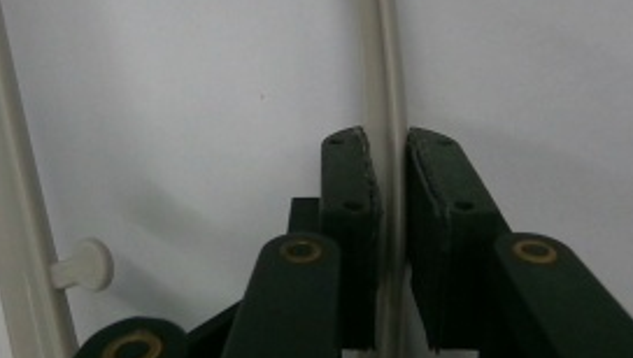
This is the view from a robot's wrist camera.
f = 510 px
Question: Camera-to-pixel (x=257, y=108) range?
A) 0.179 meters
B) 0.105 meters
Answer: B) 0.105 meters

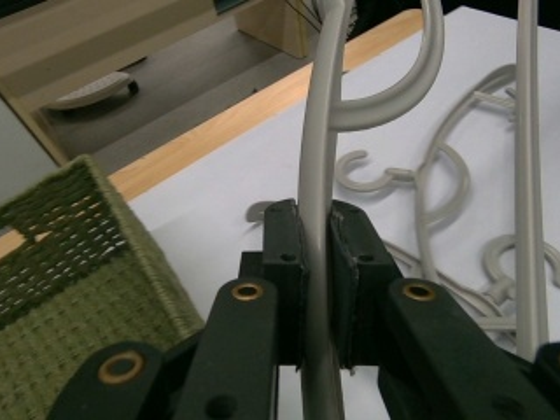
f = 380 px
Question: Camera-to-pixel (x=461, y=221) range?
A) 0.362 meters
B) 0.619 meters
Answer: A) 0.362 meters

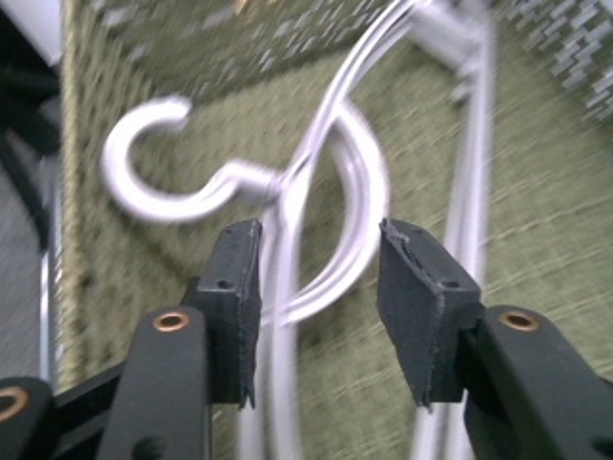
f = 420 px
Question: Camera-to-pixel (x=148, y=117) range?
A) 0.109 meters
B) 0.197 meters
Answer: B) 0.197 meters

